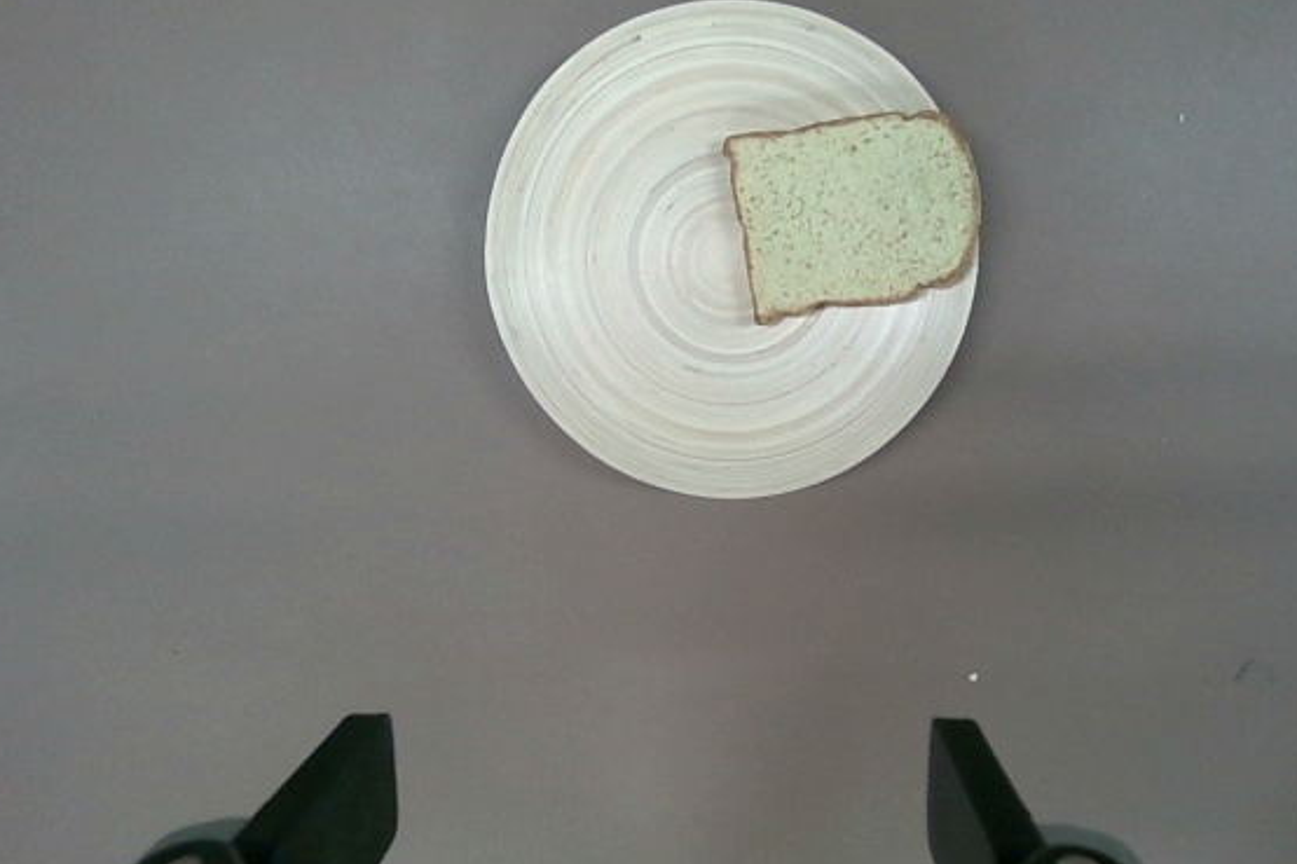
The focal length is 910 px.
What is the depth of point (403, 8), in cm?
57.1
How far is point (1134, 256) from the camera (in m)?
0.58
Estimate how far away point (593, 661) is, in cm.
64.7
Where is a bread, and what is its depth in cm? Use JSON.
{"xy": [860, 209], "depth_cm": 54.3}
